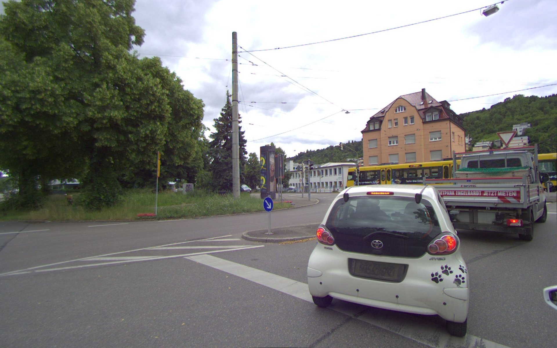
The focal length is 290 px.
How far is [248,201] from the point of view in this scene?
19.0 metres

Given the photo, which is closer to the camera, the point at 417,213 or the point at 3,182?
the point at 417,213

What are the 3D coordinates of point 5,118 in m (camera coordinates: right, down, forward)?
(-11.91, -2.39, 12.37)

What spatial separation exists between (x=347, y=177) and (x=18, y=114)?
3462cm

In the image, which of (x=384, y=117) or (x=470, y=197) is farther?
(x=384, y=117)

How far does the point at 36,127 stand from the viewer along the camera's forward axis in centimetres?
1435

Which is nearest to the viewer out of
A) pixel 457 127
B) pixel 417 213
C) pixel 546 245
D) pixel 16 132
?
pixel 417 213

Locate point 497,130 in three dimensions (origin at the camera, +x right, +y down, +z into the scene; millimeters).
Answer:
(11819, -2412, 15588)

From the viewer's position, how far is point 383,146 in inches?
2145

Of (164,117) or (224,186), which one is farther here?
(224,186)

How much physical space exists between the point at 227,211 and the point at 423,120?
45.3 meters

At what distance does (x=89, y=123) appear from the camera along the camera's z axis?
55.5 feet

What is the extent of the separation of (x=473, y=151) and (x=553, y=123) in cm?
2924

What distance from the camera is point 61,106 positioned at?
13.8 m

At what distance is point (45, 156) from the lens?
876 inches

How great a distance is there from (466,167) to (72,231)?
12.8 m

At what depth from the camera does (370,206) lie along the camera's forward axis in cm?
351

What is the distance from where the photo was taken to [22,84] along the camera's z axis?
41.9ft

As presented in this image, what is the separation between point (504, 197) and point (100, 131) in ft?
54.1

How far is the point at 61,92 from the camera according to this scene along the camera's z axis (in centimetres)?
1404

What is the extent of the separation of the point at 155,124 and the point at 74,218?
6.19 meters

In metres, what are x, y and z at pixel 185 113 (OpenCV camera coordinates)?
(-6.21, -3.96, 18.72)

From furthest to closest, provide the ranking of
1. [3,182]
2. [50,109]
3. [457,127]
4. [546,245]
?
[457,127] > [3,182] > [50,109] > [546,245]
